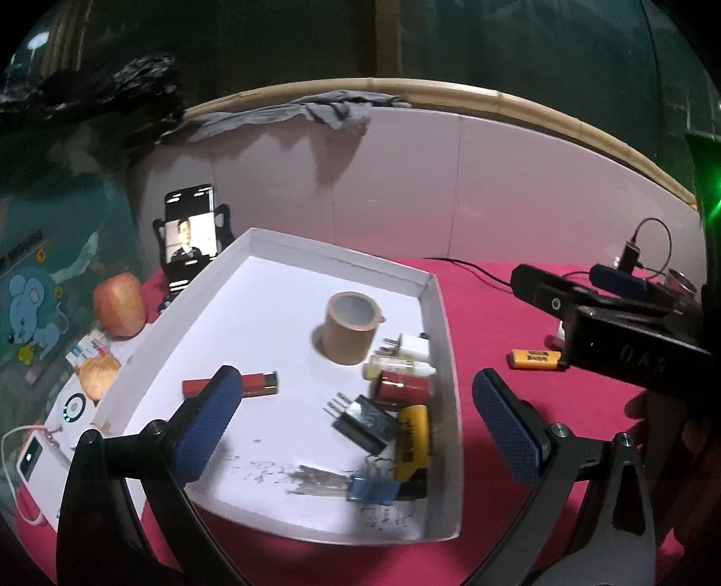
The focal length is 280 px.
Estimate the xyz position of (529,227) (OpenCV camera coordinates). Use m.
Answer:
(0.318, -0.125, 0.433)

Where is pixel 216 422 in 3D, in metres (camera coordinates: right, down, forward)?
(-0.051, 0.046, 0.084)

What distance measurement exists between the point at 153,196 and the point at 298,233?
299mm

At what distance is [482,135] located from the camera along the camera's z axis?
1.154 feet

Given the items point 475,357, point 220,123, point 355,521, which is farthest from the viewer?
point 220,123

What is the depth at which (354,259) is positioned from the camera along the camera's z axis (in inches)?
14.04

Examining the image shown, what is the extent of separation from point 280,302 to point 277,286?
1.18 inches

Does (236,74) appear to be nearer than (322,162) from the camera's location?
No

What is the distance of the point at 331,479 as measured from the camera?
165mm

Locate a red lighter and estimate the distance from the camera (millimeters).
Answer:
[252, 383], 199 millimeters

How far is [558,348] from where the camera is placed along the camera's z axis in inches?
11.11

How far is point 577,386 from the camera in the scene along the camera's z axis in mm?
231

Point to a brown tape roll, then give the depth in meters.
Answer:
[349, 327], 0.229 meters

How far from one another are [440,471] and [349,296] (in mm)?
172

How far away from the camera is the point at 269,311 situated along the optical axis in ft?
0.95

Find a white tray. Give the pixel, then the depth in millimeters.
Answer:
[432,342], 282 millimeters

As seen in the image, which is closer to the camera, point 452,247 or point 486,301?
point 486,301

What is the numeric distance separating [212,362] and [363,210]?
315 millimetres

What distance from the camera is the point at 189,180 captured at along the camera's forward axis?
38.5 centimetres

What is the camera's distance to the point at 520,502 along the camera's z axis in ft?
0.48
